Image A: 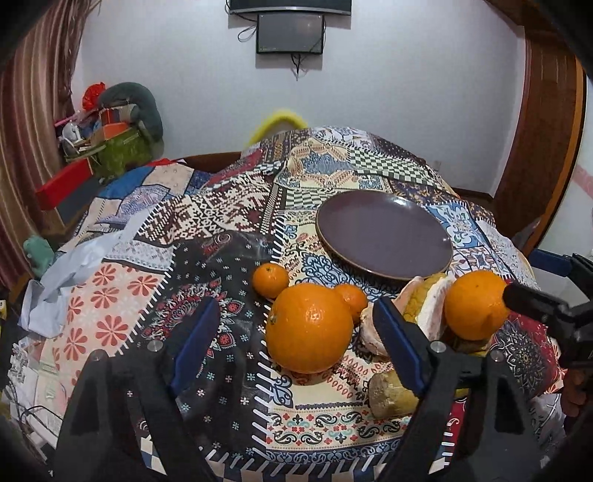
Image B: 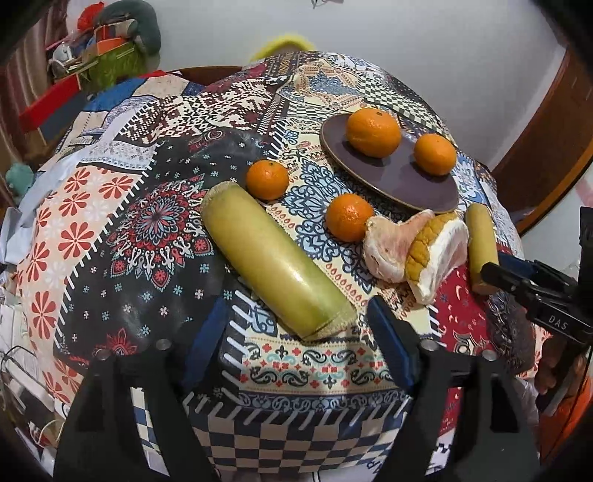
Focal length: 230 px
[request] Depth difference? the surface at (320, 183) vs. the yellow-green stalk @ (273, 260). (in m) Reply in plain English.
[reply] It's 0.088 m farther away.
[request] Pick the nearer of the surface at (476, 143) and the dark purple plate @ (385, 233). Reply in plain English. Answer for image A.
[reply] The dark purple plate @ (385, 233) is in front.
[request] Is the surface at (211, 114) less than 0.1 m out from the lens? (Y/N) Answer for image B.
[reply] N
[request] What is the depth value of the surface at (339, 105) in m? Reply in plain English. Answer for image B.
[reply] I'd say 0.374 m.
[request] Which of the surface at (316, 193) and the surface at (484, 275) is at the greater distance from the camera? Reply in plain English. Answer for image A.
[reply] The surface at (316, 193) lies farther out.
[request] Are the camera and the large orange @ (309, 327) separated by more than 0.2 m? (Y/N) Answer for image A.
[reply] N
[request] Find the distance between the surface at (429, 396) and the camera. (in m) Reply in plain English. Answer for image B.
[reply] Depth: 0.045 m.
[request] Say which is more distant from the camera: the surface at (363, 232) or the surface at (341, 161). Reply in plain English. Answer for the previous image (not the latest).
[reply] The farther one is the surface at (341, 161).
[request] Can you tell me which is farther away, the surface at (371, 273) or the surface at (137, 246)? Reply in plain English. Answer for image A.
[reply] My answer is the surface at (137, 246).
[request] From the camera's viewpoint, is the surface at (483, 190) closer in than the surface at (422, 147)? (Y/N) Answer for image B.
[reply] N
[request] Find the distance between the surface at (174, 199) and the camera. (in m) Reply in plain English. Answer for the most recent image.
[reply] Maybe 0.158 m.
